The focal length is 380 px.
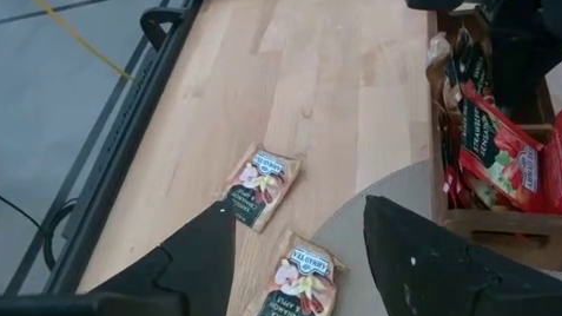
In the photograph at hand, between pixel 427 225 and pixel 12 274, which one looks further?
pixel 12 274

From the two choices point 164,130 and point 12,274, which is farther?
point 12,274

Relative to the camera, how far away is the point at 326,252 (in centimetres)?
30.5

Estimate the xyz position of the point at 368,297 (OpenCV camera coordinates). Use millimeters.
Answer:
(62, 99, 280)

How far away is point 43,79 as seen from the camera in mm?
2332

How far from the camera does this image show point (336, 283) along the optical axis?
29.2cm

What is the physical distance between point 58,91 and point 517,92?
247.3 cm

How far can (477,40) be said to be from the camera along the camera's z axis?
0.27 m

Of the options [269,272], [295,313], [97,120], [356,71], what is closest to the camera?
[295,313]

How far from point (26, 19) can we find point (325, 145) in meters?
3.58

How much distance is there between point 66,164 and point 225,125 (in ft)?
5.53

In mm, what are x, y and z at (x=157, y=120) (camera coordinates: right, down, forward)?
(-152, -46, 458)

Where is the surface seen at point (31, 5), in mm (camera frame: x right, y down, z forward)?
(-2157, -1315, 3099)

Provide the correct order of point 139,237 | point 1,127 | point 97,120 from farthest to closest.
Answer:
1. point 1,127
2. point 97,120
3. point 139,237

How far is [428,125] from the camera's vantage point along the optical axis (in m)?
0.35

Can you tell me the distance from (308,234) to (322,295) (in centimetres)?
5.2

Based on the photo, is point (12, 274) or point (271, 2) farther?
point (12, 274)

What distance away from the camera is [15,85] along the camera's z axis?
2.39 meters

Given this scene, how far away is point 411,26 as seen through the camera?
1.401ft

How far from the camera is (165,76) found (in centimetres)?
49.7

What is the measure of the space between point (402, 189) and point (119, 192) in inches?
11.36

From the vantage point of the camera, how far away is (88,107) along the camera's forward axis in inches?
78.99

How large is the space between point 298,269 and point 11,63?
123.29 inches
